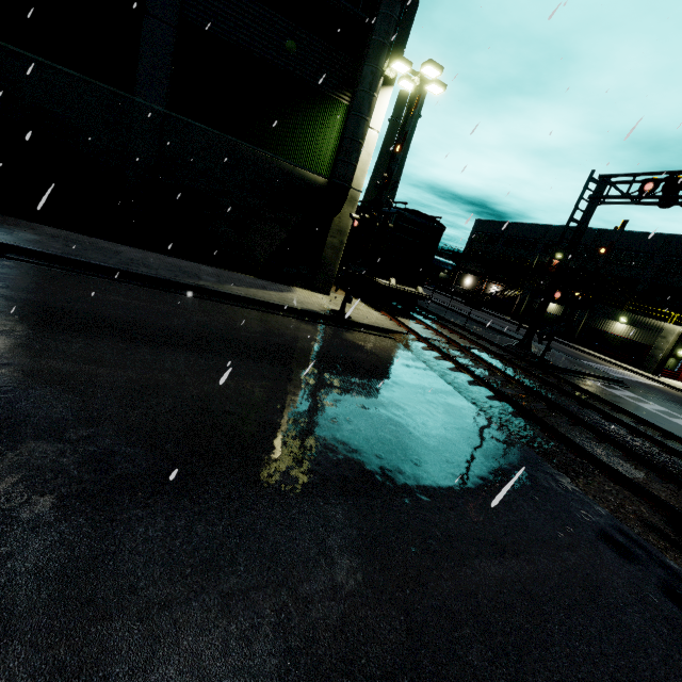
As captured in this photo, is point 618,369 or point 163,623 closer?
point 163,623

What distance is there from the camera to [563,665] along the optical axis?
9.88 ft

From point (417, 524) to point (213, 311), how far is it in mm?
7648

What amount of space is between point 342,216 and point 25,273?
1140 cm

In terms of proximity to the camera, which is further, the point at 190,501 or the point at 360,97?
the point at 360,97

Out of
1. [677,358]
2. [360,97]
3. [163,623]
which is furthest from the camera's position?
[677,358]

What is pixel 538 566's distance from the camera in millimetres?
4074

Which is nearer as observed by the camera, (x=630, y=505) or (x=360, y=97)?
(x=630, y=505)

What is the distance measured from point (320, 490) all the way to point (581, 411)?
1063cm

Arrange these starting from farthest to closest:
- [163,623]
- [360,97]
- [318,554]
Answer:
[360,97]
[318,554]
[163,623]

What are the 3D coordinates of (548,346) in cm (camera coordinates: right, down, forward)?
(1110, 31, 1827)

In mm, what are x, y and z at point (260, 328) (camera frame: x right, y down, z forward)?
(-2212, -337, 9375)

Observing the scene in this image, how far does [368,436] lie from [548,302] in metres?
15.7

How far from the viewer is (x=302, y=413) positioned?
573 centimetres

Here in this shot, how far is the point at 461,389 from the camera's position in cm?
966

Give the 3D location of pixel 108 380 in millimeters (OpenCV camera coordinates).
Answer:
(-3350, 575, 4906)

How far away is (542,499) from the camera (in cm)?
554

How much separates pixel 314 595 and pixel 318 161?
15231 mm

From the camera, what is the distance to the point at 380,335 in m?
13.0

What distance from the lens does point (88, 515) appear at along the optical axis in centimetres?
296

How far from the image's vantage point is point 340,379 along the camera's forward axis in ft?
25.2

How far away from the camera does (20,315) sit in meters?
5.90

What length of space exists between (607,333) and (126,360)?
44.2 m
